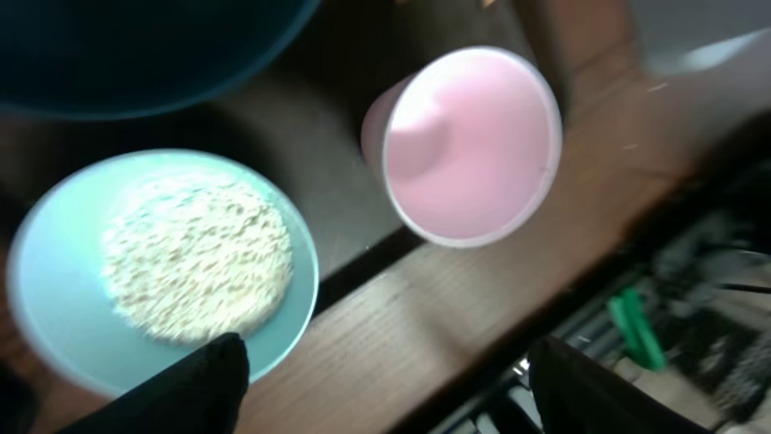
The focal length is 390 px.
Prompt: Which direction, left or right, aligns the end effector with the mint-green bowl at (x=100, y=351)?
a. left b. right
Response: a

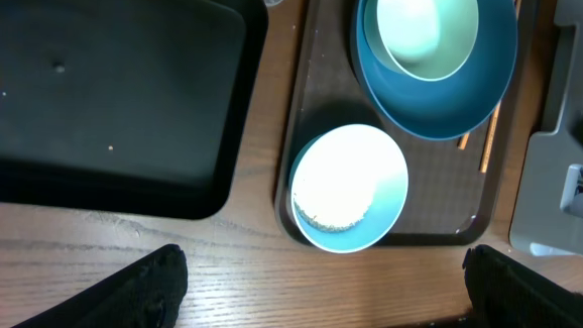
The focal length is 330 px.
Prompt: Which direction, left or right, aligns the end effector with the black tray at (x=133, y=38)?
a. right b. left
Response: b

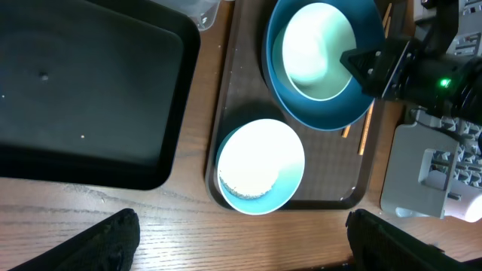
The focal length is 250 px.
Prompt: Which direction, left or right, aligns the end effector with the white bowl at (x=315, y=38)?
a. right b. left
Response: a

